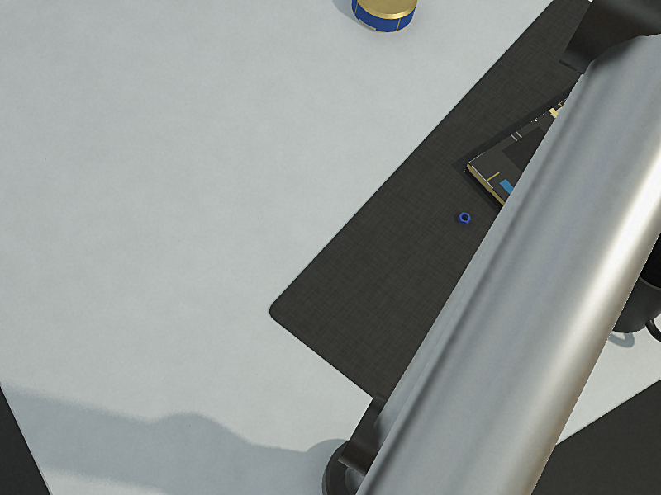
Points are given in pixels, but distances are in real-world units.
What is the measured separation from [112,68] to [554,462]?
122.1 cm

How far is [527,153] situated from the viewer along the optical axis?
111.2 centimetres

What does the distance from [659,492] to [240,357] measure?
1.23 meters

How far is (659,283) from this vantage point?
3.426 ft

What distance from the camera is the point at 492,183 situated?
42.72 inches

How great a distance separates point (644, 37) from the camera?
34.0 centimetres

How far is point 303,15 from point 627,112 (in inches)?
36.24

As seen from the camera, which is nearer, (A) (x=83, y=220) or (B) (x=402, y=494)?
(B) (x=402, y=494)

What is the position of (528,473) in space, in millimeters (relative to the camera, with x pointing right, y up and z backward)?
(67, -76, -303)

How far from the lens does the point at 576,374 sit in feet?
1.02

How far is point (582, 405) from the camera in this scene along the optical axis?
3.261ft

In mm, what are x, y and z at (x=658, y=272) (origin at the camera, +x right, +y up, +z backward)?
(379, -29, -1041)

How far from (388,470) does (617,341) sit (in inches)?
31.30

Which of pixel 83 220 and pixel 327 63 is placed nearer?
pixel 83 220

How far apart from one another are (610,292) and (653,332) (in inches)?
29.43

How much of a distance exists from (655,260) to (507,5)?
436mm

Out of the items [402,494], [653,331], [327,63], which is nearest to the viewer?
[402,494]

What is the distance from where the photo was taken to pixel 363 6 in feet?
3.86

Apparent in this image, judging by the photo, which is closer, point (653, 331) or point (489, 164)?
point (653, 331)

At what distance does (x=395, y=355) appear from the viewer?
3.247 ft

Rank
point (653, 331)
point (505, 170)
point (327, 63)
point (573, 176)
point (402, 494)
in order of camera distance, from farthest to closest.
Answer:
point (327, 63), point (505, 170), point (653, 331), point (573, 176), point (402, 494)

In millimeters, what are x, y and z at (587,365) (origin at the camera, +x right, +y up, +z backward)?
(90, -42, -316)

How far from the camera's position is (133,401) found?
36.66 inches
